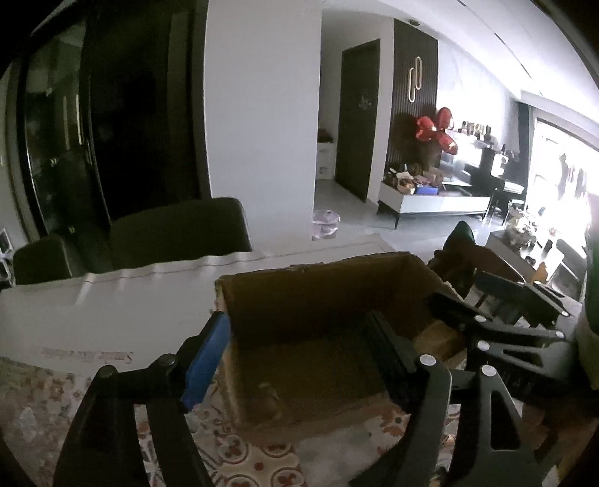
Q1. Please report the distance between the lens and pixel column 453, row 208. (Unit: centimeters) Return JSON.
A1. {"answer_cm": 229.6}

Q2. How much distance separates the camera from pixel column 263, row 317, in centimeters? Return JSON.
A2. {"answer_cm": 26.4}

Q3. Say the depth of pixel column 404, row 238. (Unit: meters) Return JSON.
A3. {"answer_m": 2.079}

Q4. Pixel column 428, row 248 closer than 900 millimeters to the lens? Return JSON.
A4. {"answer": false}

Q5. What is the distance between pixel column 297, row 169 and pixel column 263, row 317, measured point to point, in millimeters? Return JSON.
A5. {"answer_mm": 1120}

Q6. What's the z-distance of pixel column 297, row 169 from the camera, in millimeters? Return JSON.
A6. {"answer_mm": 1236}

